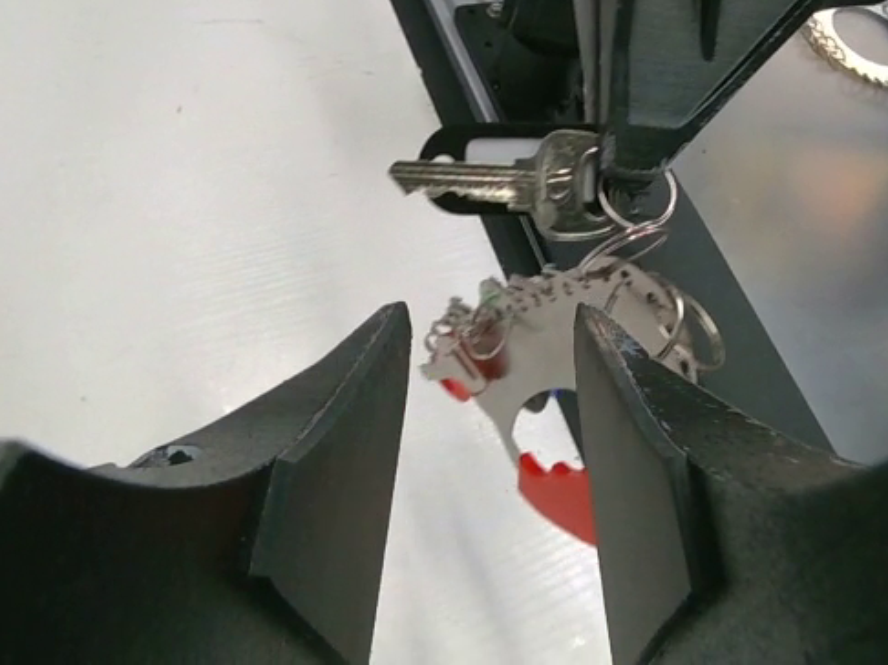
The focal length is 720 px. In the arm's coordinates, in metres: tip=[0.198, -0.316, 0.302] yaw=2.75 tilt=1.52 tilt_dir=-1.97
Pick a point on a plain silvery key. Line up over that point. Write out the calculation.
Plain silvery key: at (549, 185)
Spot straight below the gripper: (381, 584)
Offset right in the picture: about 0.013 m
Offset up in the picture: about 0.036 m
Picture right, in the arm's axes = (cos(yaw), sin(yaw)) = (cos(2.75), sin(2.75)) = (-0.924, 0.382)
Picture up, in the arm's axes = (-sin(yaw), cos(yaw)) = (-0.382, -0.924)
Move = offset right * picture right + offset up * picture up = 0.013 * (-0.924, 0.382) + 0.036 * (-0.382, -0.924) = (-0.026, -0.028) m
New position = tip + move = (0.198, -0.316) + (-0.026, -0.028) = (0.172, -0.344) m
Length of the move = sqrt((-0.026)^2 + (-0.028)^2) = 0.038 m
Lined up before the move (within 0.02 m)? 0.038 >= 0.02, so no
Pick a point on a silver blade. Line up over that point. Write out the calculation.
Silver blade: at (507, 185)
Spot straight below the gripper: (381, 584)
Offset right in the picture: about 0.005 m
Offset up in the picture: about 0.039 m
Picture right, in the arm's axes = (cos(yaw), sin(yaw)) = (cos(2.75), sin(2.75)) = (-0.924, 0.382)
Picture up, in the arm's axes = (-sin(yaw), cos(yaw)) = (-0.382, -0.924)
Move = offset right * picture right + offset up * picture up = 0.005 * (-0.924, 0.382) + 0.039 * (-0.382, -0.924) = (-0.020, -0.034) m
New position = tip + move = (0.198, -0.316) + (-0.020, -0.034) = (0.178, -0.350) m
Length of the move = sqrt((-0.020)^2 + (-0.034)^2) = 0.039 m
Lined up before the move (within 0.02 m)? 0.039 >= 0.02, so no
